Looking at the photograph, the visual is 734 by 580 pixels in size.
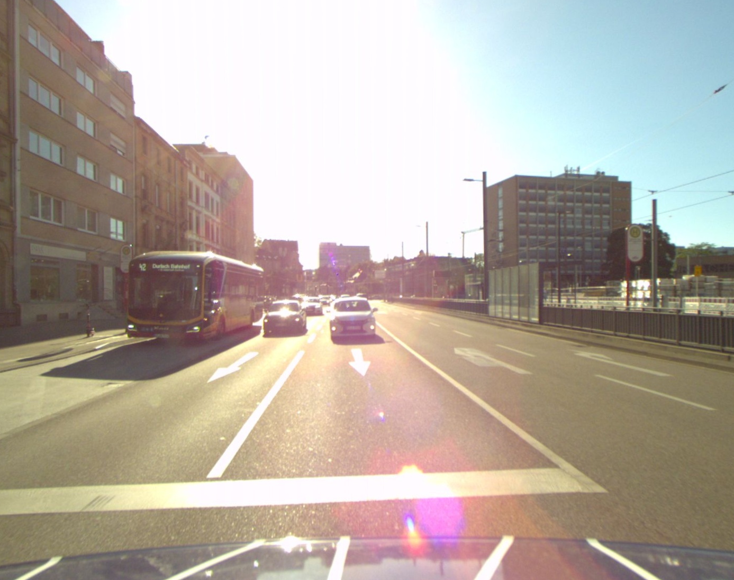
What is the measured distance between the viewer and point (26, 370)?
1052cm

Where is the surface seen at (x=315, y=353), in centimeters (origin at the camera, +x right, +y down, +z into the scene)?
(-156, 187, 1409)

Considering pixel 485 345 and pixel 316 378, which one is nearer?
pixel 316 378

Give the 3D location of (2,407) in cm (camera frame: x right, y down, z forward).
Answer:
(-582, 187, 737)

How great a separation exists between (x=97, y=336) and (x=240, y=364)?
31.8 feet

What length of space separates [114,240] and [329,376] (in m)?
28.8

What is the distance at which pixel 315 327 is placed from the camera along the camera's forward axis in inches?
970

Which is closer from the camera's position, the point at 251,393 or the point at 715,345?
the point at 251,393

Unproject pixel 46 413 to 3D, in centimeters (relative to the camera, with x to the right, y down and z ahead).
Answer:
(-493, 190, 714)

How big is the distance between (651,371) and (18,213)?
2680 centimetres

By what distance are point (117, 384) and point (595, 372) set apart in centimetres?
1055

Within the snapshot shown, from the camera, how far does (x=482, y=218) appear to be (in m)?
29.4

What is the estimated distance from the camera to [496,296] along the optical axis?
27.0 meters

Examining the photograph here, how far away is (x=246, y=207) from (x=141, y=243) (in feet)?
143

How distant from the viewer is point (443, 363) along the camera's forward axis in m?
12.6

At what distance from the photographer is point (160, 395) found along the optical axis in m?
8.62

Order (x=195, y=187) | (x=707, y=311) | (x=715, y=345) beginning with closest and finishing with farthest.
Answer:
(x=715, y=345) < (x=707, y=311) < (x=195, y=187)

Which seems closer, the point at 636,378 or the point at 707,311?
the point at 636,378

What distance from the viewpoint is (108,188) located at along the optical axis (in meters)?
31.9

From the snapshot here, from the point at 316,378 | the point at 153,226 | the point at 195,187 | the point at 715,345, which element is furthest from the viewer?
the point at 195,187

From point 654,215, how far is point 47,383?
106ft

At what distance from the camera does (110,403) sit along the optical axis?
7.93 m

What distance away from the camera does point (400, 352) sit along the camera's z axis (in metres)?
14.8
